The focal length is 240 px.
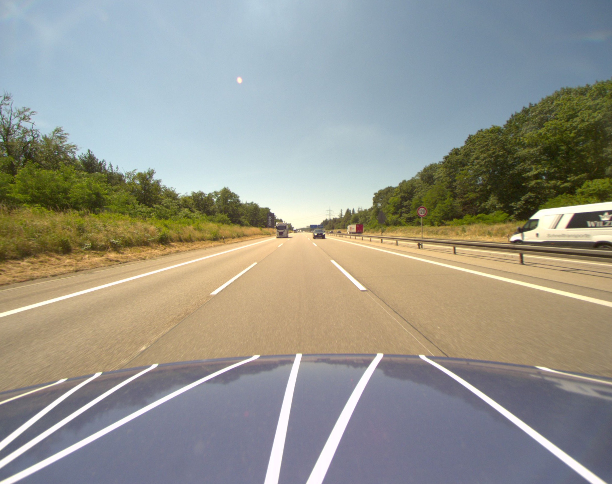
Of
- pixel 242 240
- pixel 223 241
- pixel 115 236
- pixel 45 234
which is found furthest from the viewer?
pixel 242 240

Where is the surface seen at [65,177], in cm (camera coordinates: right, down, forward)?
(-2428, -651, 2326)

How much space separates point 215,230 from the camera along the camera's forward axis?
35.5 metres

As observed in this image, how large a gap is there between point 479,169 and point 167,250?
209 ft

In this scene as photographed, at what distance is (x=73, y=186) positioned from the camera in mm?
21684

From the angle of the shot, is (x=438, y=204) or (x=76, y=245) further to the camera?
(x=438, y=204)

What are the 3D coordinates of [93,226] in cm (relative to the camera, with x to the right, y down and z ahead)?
(-1351, -101, 1479)

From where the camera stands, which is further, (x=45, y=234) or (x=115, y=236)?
(x=115, y=236)

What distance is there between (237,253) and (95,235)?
8583 millimetres

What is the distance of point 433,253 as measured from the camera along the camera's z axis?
15088 mm

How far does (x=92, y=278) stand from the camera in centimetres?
952

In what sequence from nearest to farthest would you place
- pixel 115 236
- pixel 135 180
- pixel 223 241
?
pixel 115 236
pixel 223 241
pixel 135 180

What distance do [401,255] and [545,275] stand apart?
6624mm

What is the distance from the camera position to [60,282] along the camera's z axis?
29.4 feet

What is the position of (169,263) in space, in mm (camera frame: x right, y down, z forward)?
(-7858, 1240, 13498)

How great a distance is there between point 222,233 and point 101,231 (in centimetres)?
2157

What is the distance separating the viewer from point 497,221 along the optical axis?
146 feet

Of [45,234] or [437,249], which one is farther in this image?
[437,249]

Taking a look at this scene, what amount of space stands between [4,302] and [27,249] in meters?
5.91

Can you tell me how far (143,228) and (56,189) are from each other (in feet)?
32.1

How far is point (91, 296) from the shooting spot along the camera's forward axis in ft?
21.9

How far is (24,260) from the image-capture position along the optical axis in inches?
391

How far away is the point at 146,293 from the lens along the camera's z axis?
679cm
